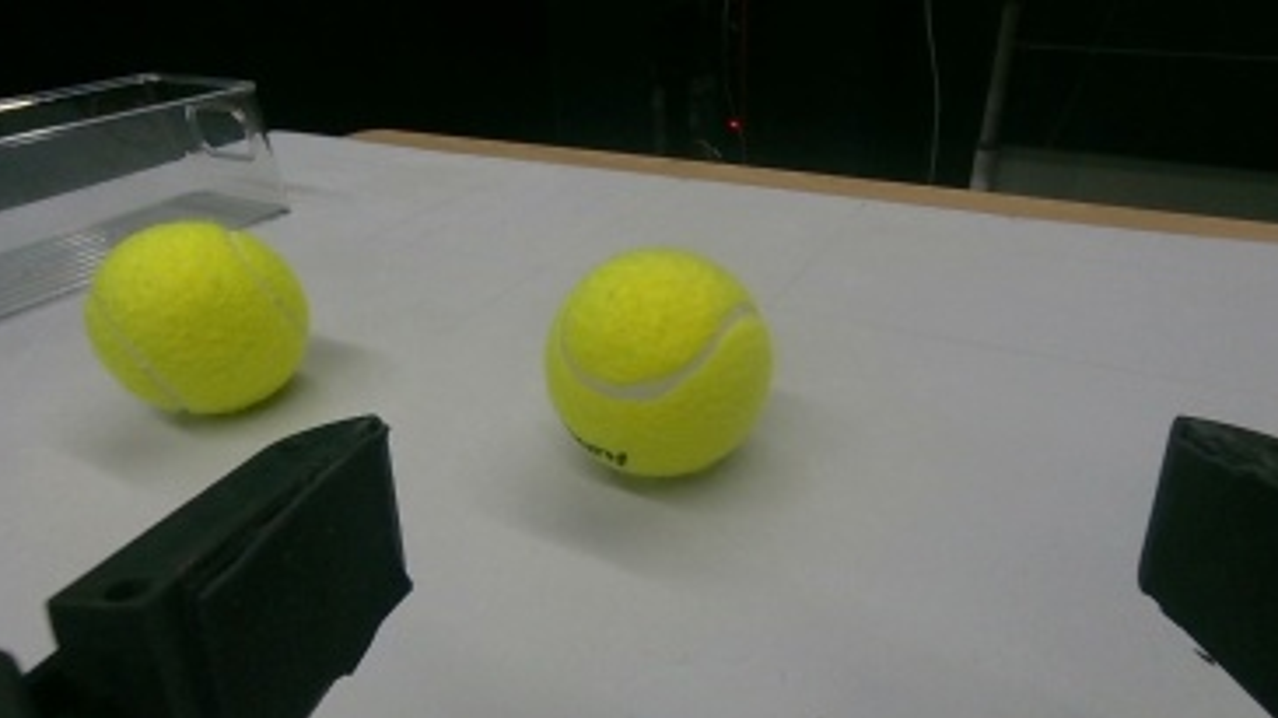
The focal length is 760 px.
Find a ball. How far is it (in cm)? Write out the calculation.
Location: (660, 337)
Edges: (547, 362), (772, 362)
Size in pixels = 772 - 547 = 225 px
Physical size ≈ 6.2 cm
Distance from the camera = focal length * physical size / size in pixels = 760 * 6.2 / 225 = 20.9 cm
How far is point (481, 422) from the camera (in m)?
0.27
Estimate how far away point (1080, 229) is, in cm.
39.8
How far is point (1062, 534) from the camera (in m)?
0.21
